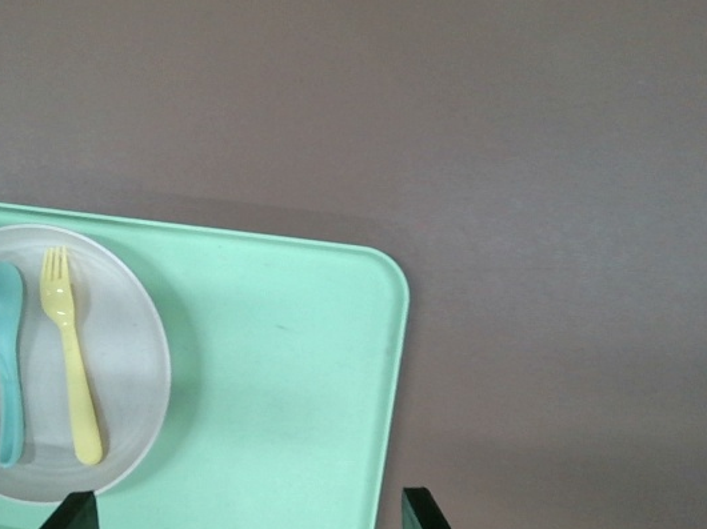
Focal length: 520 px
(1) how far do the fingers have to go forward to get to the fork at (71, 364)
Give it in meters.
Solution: 0.206 meters
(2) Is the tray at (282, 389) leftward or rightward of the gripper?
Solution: right
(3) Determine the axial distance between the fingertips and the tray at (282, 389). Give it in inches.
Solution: 7.8 inches
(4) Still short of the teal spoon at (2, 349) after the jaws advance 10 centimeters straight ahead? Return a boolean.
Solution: true
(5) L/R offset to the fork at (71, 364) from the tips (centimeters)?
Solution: left by 14.0 centimeters
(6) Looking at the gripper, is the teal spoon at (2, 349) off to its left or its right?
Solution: left
